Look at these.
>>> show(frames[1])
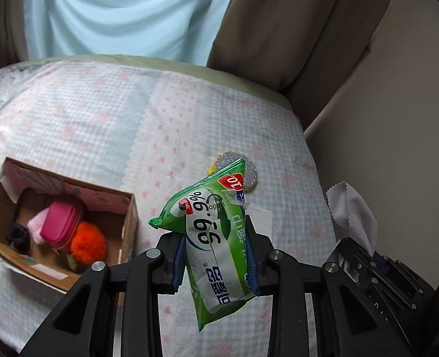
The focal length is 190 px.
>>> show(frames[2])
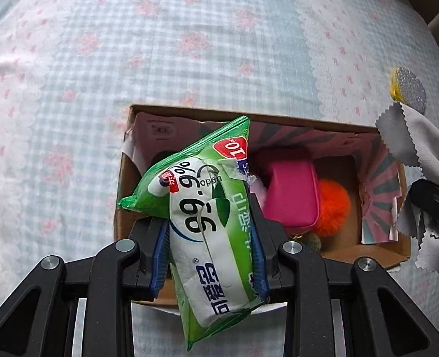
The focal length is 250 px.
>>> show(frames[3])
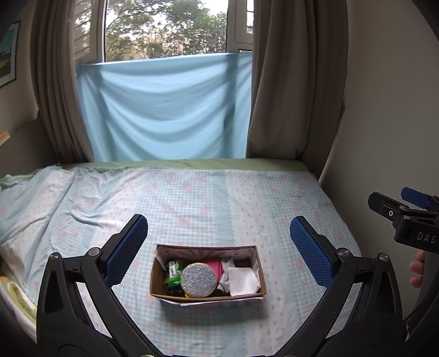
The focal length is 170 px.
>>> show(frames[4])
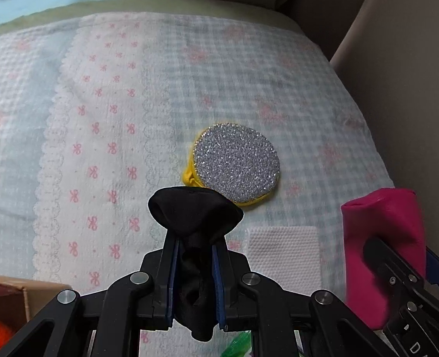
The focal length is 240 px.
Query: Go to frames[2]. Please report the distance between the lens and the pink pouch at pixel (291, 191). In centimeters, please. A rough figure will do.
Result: 27 centimeters
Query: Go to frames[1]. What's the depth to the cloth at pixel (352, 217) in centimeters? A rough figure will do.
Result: 14 centimeters
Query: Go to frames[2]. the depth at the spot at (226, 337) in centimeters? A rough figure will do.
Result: 28 centimeters
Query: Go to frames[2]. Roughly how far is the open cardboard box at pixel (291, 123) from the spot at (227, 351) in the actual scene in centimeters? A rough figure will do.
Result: 29 centimeters
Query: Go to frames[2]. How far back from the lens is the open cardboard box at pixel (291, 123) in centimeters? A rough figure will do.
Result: 24 centimeters
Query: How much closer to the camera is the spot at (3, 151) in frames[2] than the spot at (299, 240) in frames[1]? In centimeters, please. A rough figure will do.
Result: 14 centimeters
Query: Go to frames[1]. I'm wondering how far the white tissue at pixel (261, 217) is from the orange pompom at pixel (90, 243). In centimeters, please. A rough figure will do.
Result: 34 centimeters
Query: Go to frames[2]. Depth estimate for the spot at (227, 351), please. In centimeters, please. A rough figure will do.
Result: 28 centimeters
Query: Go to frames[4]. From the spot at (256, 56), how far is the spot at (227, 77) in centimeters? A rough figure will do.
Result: 9 centimeters
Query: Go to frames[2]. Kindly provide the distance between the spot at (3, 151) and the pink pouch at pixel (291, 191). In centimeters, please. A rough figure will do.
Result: 39 centimeters
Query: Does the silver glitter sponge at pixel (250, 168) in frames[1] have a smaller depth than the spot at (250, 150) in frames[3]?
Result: yes
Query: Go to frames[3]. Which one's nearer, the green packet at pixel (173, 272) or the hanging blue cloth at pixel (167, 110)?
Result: the green packet
